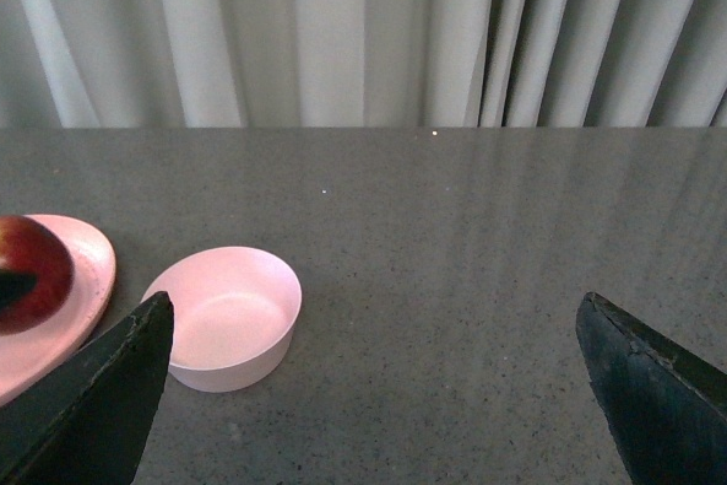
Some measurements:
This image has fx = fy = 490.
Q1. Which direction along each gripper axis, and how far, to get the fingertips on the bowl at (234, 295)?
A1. Left: 9.5 centimetres / down: 21.5 centimetres / forward: 24.5 centimetres.

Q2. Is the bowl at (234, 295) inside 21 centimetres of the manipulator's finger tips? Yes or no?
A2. No.

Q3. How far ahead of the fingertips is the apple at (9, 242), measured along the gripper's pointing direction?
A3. 20.3 centimetres.

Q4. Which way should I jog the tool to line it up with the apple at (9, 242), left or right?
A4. Left.

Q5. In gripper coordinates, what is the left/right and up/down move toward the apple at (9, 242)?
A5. Left: 23.9 centimetres / down: 13.0 centimetres.

